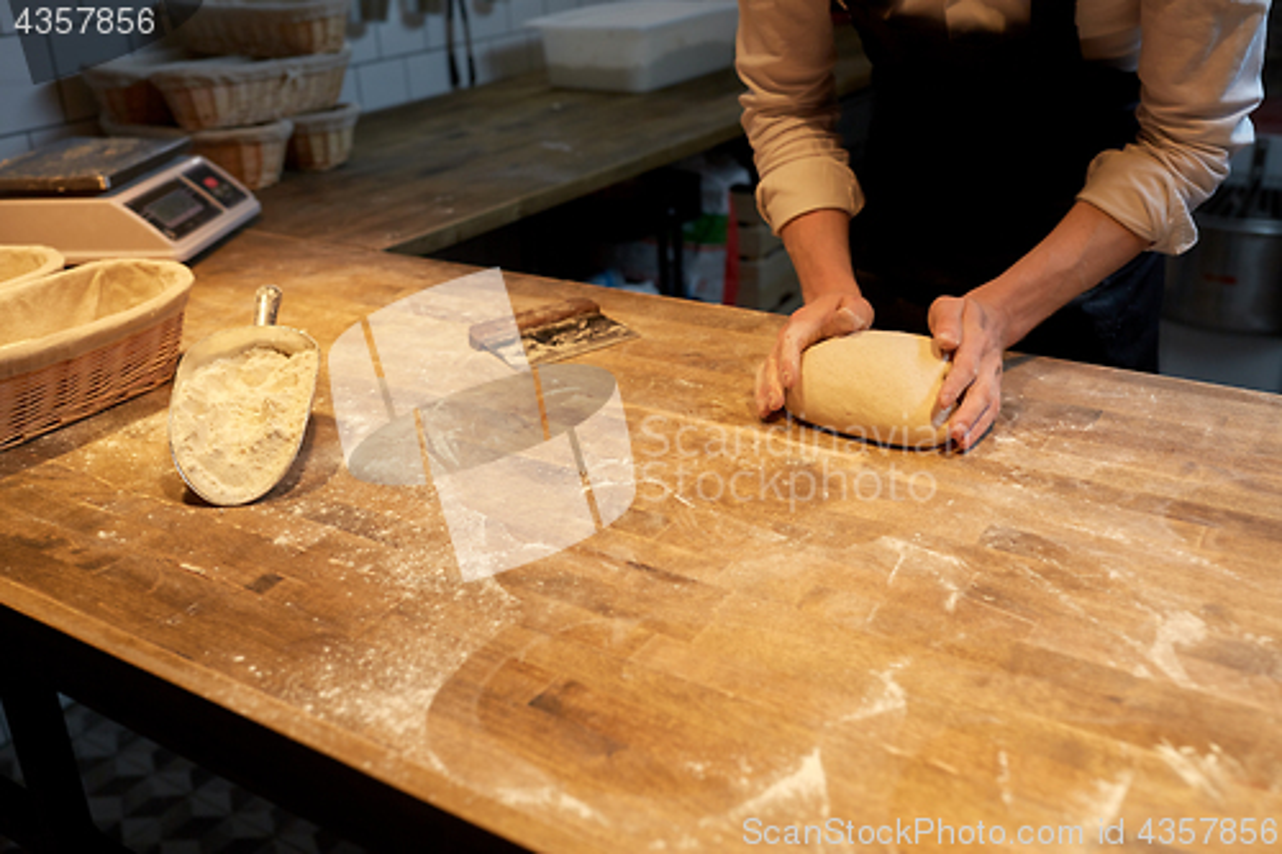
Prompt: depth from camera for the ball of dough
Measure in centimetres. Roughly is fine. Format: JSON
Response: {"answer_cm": 150}

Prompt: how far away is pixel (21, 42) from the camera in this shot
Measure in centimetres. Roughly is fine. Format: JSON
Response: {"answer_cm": 245}

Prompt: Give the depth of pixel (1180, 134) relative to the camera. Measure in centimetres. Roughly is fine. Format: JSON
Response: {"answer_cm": 160}

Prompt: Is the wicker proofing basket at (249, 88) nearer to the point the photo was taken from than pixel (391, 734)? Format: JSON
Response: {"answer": false}

